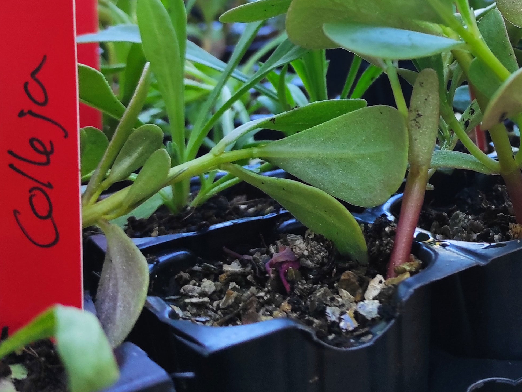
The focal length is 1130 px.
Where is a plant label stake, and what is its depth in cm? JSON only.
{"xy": [35, 141], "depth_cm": 23.5}
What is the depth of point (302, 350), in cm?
23.7
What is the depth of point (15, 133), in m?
0.235
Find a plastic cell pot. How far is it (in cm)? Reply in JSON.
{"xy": [289, 365], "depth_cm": 23.8}
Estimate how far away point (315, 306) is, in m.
0.254
